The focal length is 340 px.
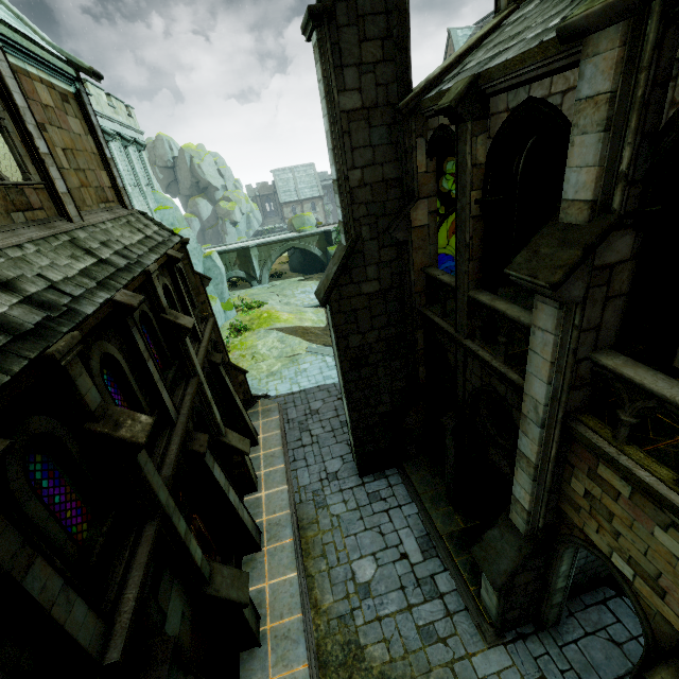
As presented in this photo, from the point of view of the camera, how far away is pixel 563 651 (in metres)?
8.14

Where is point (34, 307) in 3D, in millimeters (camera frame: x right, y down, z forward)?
(-4773, -506, 5312)

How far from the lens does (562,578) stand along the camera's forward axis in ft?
24.8

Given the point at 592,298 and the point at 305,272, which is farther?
the point at 305,272

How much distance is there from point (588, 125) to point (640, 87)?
0.52 meters

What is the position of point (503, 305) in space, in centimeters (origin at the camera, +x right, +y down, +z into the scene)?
(340, -72, 705)

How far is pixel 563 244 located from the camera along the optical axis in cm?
454

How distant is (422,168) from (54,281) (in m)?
8.66

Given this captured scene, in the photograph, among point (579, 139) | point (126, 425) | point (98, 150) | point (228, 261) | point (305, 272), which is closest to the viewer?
point (579, 139)

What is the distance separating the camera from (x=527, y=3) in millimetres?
7559

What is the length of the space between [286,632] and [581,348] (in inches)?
395

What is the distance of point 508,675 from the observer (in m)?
7.93

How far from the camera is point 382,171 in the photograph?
897 cm

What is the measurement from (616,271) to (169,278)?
476 inches

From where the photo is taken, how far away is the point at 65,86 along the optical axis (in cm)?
1010

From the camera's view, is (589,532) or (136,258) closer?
(589,532)

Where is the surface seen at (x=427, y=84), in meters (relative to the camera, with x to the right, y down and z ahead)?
(2.09, -6.10, 8.12)

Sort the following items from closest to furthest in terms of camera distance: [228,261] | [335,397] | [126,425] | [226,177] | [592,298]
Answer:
[592,298] → [126,425] → [335,397] → [228,261] → [226,177]

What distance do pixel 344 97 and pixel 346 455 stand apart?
41.5 feet

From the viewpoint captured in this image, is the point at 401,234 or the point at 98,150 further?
the point at 98,150

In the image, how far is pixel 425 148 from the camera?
29.0 feet

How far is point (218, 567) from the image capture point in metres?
8.15

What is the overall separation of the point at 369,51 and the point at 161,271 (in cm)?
857
